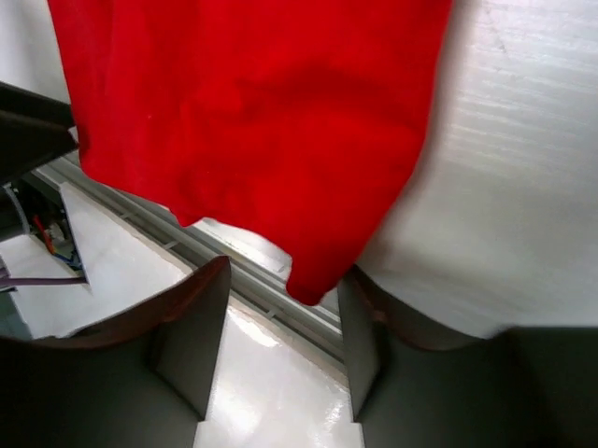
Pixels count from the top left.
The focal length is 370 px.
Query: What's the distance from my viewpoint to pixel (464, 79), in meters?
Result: About 0.095 meters from the camera.
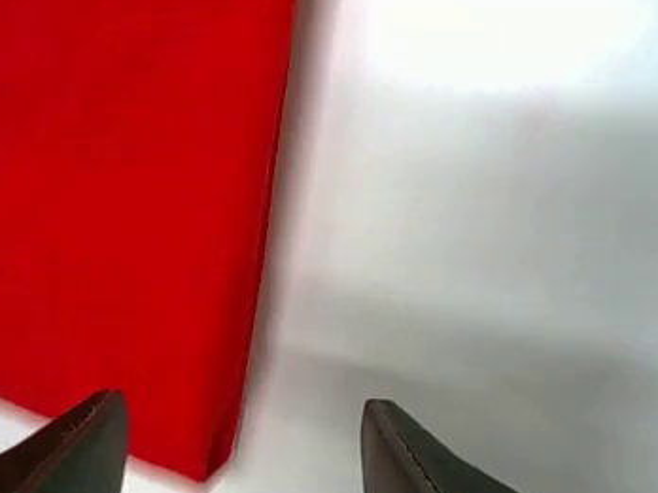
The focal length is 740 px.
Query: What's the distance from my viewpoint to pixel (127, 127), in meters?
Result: About 0.211 meters from the camera.
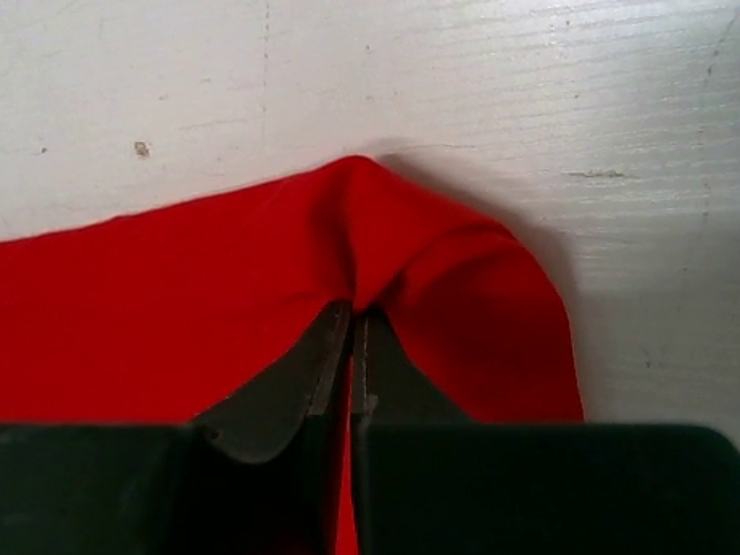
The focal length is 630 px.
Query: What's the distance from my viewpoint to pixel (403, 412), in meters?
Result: About 0.085 meters from the camera.
